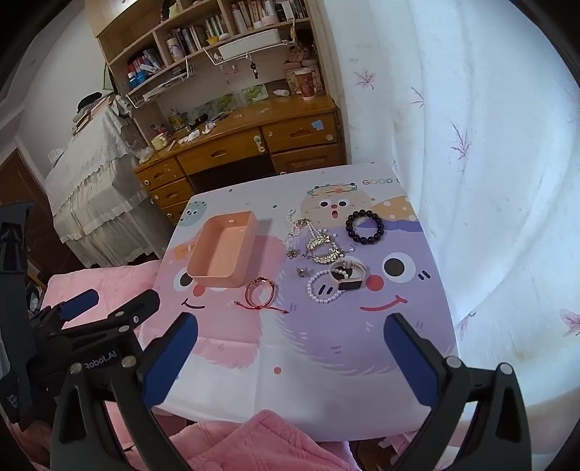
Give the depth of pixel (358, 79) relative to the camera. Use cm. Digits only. 44.5
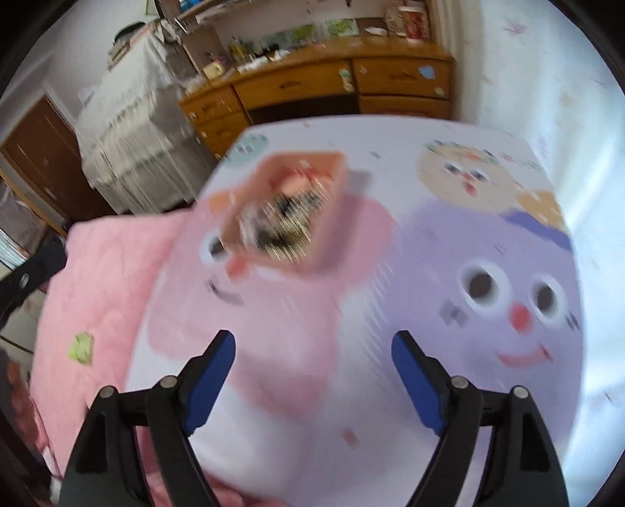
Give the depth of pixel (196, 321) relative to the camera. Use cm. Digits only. 29.8
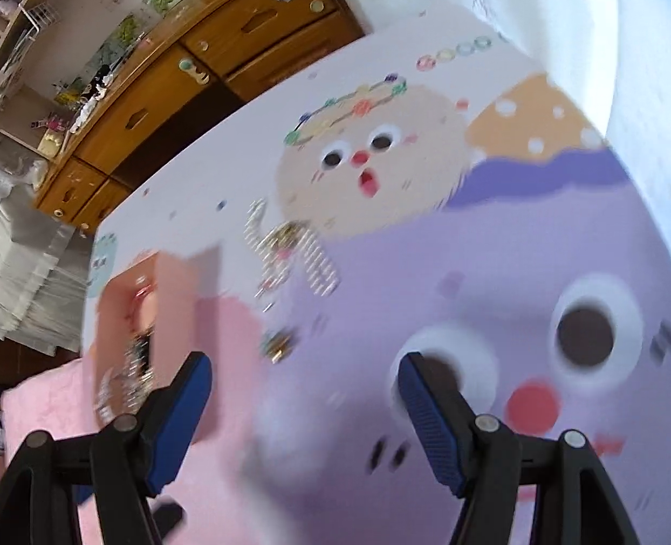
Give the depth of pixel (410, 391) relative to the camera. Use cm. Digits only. 10.5
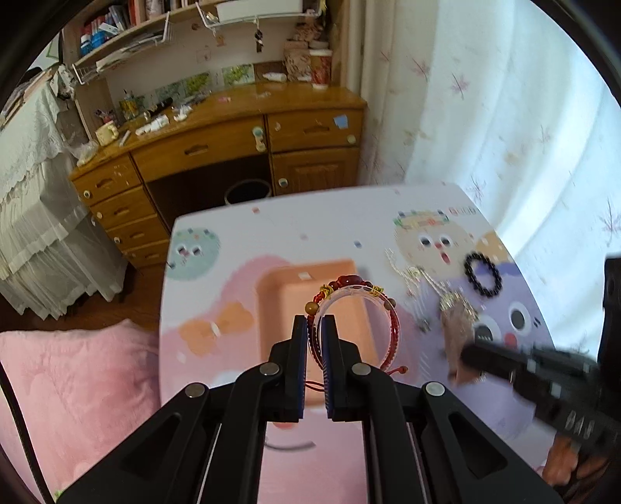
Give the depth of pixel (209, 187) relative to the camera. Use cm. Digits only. 119.8
